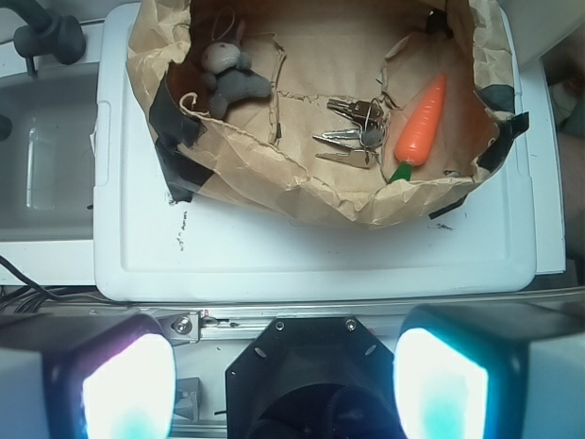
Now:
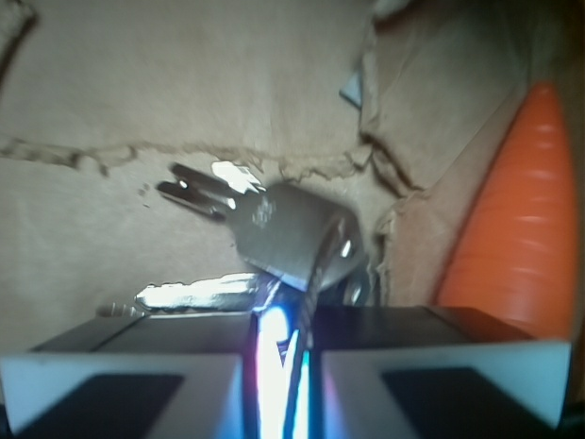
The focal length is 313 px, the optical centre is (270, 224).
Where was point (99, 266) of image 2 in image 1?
[310, 126]
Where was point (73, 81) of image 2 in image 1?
[300, 76]
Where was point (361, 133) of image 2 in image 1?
[382, 91]
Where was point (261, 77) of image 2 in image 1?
[353, 75]
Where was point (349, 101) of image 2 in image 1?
[379, 82]
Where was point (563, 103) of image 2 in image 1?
[449, 79]
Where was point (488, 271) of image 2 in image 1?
[412, 125]
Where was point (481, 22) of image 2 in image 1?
[425, 53]
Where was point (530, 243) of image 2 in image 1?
[423, 117]
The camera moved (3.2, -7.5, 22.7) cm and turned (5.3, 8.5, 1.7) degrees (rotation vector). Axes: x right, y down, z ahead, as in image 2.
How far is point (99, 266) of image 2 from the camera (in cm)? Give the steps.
Same point in image 1: (310, 126)
Lens distortion: small
Without the rotation = (310, 126) rotated by (-5.3, -8.5, -1.7) degrees = (261, 157)
Parallax in x = 261 - 99 = 162 px
Pixels from centre = 261 - 270 = -9 px
Depth = (focal length × move right - pixels from centre × move ahead) / parallax = (313 × 3.2 - (-9) × 22.7) / 162 = (1001.6 - (-204.3)) / 162 = 1205.9 / 162 = 7.4 cm
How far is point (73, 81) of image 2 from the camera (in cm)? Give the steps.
Same point in image 1: (300, 76)
Lens distortion: too large to triangulate
Estimated depth ≈ 7.8 cm
